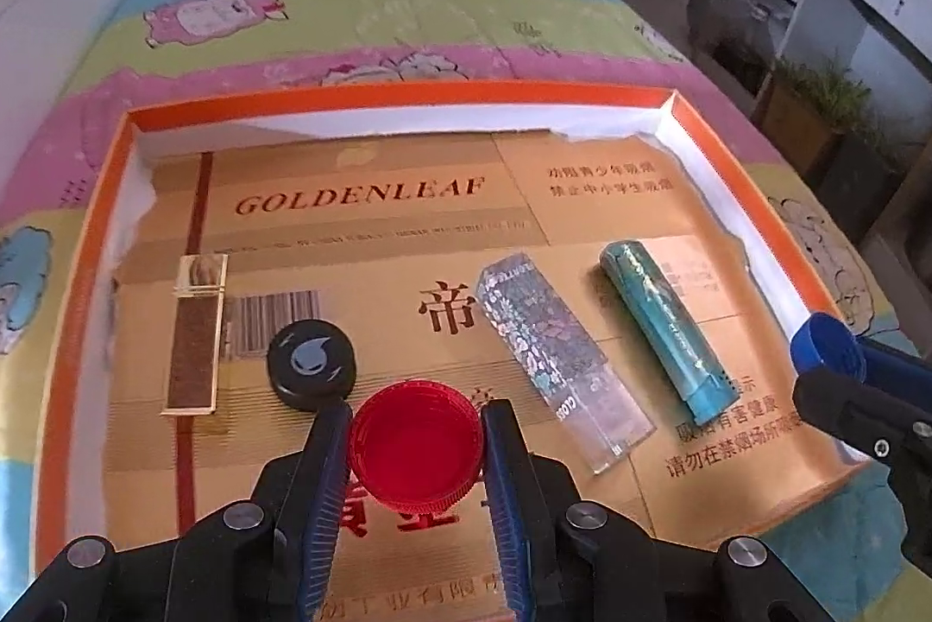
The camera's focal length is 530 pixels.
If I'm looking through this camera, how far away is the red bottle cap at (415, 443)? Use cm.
12.0 cm from the camera.
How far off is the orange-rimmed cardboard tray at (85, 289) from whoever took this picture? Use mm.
I'd estimate 167 mm.
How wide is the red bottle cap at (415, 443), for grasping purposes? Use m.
0.032 m, roughly.
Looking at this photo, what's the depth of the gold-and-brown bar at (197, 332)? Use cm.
That's 16.3 cm.
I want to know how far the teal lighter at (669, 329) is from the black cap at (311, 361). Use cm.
About 13.4 cm, straight-line.
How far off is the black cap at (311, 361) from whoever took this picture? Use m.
Roughly 0.169 m.
